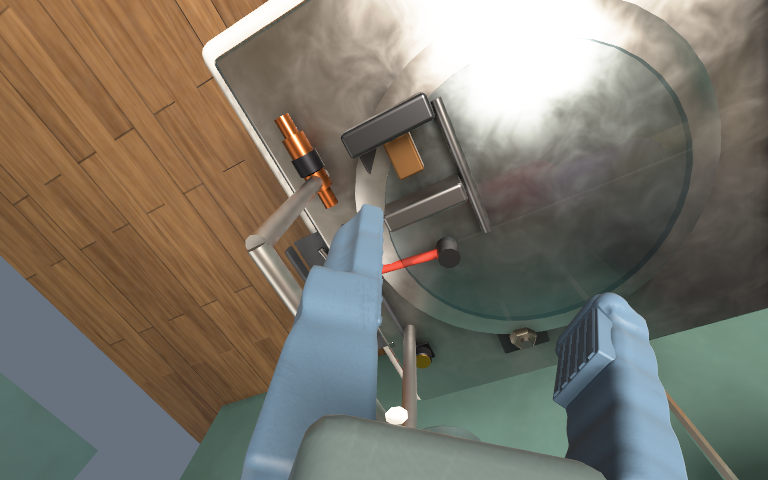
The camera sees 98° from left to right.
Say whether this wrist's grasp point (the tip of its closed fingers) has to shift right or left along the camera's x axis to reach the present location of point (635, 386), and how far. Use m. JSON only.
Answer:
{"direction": "right", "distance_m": 0.076}

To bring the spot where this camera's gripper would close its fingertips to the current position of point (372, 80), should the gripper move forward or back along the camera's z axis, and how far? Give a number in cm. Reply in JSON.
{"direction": "forward", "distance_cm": 33.5}

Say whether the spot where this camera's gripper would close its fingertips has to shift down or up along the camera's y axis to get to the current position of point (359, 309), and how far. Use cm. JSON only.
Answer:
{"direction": "down", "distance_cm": 1.7}

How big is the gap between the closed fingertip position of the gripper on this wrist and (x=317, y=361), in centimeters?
8.8

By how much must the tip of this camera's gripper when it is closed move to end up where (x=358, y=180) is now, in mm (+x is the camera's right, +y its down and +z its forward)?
(-36, -95, 380)

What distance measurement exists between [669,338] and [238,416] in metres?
2.389

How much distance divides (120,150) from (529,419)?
7.194 feet

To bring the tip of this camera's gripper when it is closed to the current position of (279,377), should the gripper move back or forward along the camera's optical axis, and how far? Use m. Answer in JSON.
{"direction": "back", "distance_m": 0.090}

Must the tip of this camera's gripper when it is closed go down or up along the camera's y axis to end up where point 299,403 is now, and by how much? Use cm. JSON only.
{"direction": "down", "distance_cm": 2.8}

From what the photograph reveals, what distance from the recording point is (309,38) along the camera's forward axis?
0.468 m

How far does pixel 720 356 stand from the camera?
120.6cm

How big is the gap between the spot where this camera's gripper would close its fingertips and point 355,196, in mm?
402

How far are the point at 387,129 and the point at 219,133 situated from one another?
1403mm

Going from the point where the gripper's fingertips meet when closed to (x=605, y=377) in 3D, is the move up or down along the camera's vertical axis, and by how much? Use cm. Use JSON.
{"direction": "down", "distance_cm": 4.3}

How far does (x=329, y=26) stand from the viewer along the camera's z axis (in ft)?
1.510

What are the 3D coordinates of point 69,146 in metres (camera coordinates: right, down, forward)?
(-1.527, -0.454, 1.620)

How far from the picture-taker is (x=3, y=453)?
2.263m

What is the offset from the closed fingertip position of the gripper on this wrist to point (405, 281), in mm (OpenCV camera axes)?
(42, 74, 445)

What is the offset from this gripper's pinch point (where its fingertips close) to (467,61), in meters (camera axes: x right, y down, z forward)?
(0.114, -0.236, 0.290)

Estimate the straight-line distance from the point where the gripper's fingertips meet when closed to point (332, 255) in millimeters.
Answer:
35
